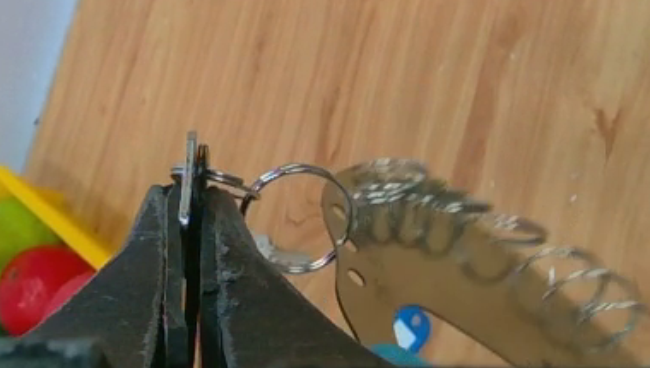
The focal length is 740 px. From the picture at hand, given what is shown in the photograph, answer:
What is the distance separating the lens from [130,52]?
2.002 ft

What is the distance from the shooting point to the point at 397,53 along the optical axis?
45.0cm

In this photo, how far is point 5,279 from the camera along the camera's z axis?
52.0 centimetres

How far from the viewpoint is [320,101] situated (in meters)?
0.48

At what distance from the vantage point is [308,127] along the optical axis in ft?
1.57

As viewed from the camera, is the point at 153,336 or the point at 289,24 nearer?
the point at 153,336

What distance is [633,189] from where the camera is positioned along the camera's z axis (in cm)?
36.0

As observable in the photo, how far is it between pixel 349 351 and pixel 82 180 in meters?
0.57

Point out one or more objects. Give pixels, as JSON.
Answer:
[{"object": "keyring", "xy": [505, 273]}, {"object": "small split ring", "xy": [300, 213]}, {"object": "thin silvery key", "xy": [192, 166]}]

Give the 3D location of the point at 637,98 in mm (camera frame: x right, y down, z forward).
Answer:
(142, -41, 367)

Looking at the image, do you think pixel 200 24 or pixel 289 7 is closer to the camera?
pixel 289 7

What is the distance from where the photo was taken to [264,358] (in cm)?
7.6

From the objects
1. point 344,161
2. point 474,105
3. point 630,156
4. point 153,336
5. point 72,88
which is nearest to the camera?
point 153,336

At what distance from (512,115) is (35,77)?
0.48 m

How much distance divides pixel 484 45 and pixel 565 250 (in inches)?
4.74

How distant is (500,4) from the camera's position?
41.6 centimetres

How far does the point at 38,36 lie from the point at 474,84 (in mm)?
454

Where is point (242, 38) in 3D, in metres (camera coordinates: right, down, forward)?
(-0.061, -0.106, 0.533)
